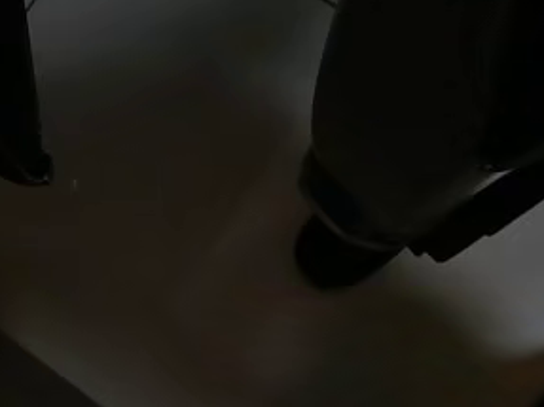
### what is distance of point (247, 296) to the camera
0.603 meters.

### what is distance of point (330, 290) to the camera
0.599 meters.

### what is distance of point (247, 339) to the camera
0.596 meters.

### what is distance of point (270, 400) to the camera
0.586 meters.

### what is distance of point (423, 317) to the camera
0.588 meters.

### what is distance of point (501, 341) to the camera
0.581 meters.

